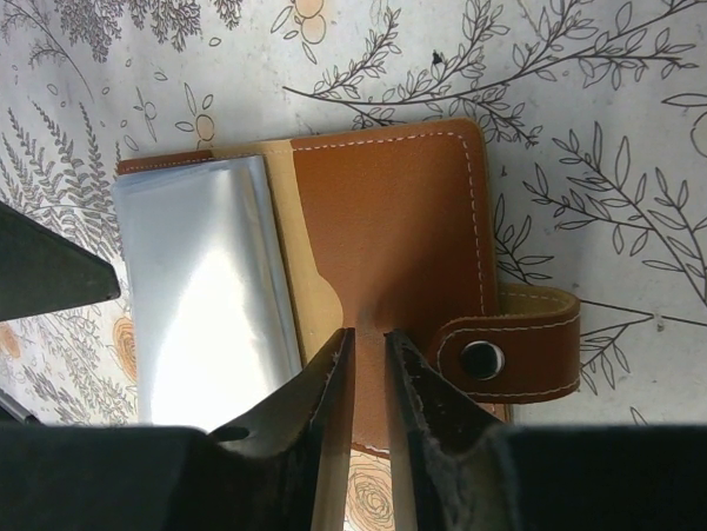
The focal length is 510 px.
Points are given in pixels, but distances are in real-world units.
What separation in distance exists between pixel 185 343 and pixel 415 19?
126 millimetres

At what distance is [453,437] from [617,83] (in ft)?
0.26

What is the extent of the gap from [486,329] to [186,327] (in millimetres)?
109

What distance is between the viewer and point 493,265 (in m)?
0.12

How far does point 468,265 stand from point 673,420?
0.06 m

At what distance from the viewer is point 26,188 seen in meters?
0.28

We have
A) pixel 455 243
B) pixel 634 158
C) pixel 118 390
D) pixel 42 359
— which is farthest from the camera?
pixel 42 359

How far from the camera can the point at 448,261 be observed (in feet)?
0.42

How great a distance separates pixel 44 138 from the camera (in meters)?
0.25

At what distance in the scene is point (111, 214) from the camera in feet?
0.77

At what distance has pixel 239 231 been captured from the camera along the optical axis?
0.16 metres

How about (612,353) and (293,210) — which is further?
(293,210)

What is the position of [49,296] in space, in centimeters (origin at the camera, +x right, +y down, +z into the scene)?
(-10.5, 1.1, 17.8)

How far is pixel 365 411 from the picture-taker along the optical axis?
16.6 cm

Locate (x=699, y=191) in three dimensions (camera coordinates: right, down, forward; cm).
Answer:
(6.9, -1.5, 9.8)

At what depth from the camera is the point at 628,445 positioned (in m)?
0.03

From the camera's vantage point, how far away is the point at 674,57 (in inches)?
3.73

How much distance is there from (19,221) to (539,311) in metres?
0.17

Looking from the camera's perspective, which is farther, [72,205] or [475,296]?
[72,205]

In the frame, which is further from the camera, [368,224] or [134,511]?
[368,224]

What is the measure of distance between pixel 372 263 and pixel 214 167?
0.193 feet

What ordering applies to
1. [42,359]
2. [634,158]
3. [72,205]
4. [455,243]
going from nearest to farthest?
1. [634,158]
2. [455,243]
3. [72,205]
4. [42,359]

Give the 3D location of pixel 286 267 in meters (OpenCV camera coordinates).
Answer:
(-0.022, 0.001, 0.170)
